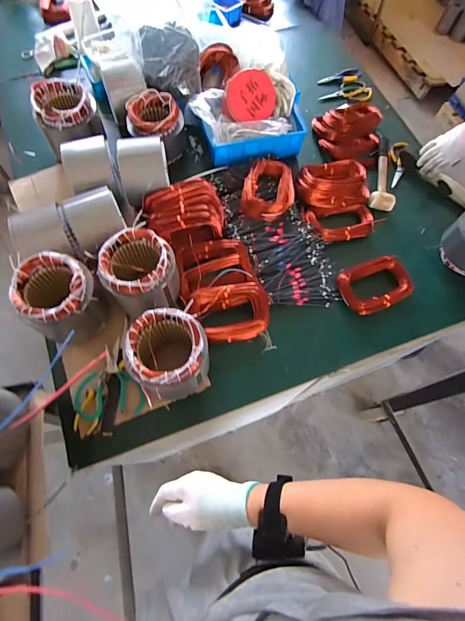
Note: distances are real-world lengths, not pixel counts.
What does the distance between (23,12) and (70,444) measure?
162.0 cm

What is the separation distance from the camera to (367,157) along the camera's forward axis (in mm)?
1033

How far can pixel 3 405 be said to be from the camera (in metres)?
0.549

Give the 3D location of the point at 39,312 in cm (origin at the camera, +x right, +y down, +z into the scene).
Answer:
(-36.2, 0.4, 64.4)

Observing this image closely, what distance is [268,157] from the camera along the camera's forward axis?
0.982 m

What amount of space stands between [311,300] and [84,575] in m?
1.322

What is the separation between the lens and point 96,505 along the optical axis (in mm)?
1340

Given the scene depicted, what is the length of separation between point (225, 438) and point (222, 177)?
0.996m

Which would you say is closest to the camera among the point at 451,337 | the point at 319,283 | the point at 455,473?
the point at 319,283

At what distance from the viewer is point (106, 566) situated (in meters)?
1.316

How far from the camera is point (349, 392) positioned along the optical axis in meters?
1.511

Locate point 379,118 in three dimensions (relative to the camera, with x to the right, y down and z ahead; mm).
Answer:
(464, -605, 1086)

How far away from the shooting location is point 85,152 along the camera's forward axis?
2.680 feet

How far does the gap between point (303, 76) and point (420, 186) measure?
559 millimetres

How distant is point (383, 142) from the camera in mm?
1037

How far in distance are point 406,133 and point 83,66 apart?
1035mm

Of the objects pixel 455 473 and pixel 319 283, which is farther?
pixel 455 473

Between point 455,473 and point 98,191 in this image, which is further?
point 455,473

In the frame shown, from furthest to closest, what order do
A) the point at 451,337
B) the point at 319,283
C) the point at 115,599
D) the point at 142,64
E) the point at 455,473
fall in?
the point at 451,337
the point at 455,473
the point at 115,599
the point at 142,64
the point at 319,283

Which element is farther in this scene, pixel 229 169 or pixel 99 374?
pixel 229 169

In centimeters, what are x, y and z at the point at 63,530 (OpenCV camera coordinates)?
(-62.0, 80.7, 126.3)

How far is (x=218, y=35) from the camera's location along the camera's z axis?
1076mm

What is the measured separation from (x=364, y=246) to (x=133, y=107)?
71.1cm
